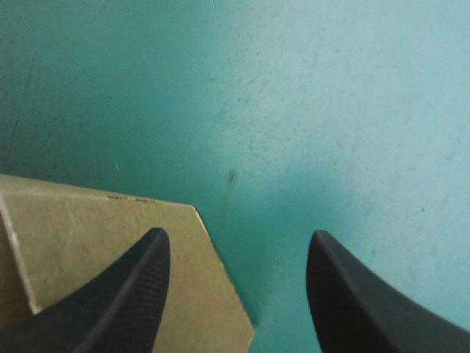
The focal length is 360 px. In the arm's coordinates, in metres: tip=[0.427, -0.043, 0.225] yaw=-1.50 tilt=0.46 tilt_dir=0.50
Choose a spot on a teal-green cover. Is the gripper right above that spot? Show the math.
Teal-green cover: at (330, 110)
Going straight down, the gripper lands at: (274, 214)
Error right in the image ~ 0.039 m
Error up in the image ~ 0.076 m
Image right, in the arm's axes = (cos(yaw), sin(yaw)) = (cos(-1.50), sin(-1.50)) = (0.071, -0.997)
Image up, in the arm's axes = (-sin(yaw), cos(yaw)) = (0.997, 0.071)
Move = error right * image right + error up * image up = 0.039 * (0.071, -0.997) + 0.076 * (0.997, 0.071) = (0.079, -0.033) m
New position = tip + move = (0.427, -0.043) + (0.079, -0.033) = (0.506, -0.076) m
Distance to move = sqrt(0.079**2 + (-0.033)**2) = 0.086 m
Lined up (within 0.02 m)? 0.086 >= 0.02, so no
